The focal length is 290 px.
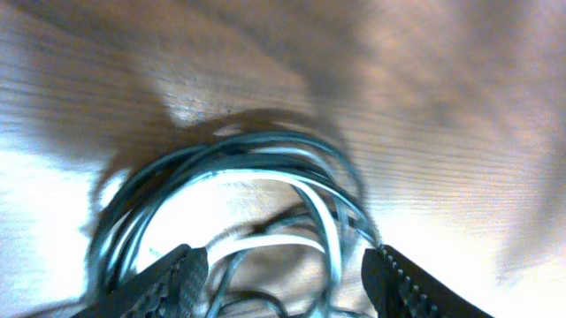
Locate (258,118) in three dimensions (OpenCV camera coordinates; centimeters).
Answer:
(-1.1, -1.6, 11.7)

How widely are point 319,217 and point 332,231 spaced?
0.57 inches

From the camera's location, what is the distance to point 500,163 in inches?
9.10

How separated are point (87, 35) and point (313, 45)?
7.5cm

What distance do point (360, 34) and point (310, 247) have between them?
0.115 meters

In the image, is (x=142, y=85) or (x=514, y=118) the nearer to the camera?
(x=142, y=85)

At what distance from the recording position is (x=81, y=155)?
0.094 meters

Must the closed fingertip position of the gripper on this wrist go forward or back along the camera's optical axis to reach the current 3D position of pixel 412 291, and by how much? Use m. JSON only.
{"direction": "back", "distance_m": 0.028}

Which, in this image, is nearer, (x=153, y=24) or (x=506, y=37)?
(x=153, y=24)

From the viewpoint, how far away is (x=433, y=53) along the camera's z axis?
0.473ft

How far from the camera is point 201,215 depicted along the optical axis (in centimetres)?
12.4

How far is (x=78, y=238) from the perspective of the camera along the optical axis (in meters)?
0.105

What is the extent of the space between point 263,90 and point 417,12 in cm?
8.1

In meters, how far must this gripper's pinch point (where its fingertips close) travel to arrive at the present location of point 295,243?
0.065

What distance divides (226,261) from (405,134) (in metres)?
0.118

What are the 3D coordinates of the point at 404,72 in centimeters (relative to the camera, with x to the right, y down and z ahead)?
(5.9, -4.3, 14.1)

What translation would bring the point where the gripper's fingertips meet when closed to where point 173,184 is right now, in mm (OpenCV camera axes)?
(-40, -24, 11)

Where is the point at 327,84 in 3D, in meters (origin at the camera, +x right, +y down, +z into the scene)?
(0.018, -0.032, 0.124)

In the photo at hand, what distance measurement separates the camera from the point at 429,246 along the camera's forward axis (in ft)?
0.788

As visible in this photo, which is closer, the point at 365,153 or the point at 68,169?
the point at 68,169

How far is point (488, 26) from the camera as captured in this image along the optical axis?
0.154 meters

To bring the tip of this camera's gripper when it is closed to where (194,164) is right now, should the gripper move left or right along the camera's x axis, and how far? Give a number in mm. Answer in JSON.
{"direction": "left", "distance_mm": 34}

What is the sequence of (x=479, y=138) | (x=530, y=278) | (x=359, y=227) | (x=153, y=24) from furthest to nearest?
1. (x=530, y=278)
2. (x=479, y=138)
3. (x=359, y=227)
4. (x=153, y=24)

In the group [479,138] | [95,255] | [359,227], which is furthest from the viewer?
[479,138]

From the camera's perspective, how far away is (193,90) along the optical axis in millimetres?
100

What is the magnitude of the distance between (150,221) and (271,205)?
5.5 centimetres

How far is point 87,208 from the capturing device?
0.102 m
